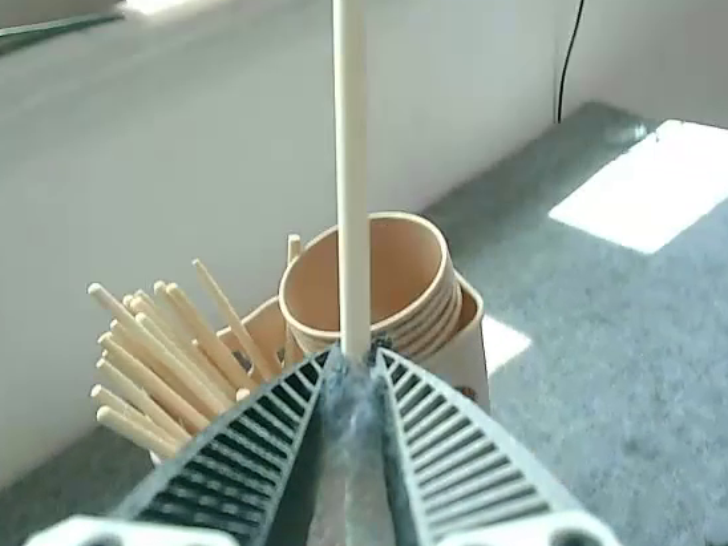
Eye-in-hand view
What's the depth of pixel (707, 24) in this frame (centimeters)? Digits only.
82.9
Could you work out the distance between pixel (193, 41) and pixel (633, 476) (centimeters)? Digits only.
40.3
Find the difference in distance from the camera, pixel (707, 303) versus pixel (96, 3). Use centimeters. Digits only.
9.7
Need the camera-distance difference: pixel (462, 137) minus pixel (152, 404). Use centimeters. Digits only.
38.5
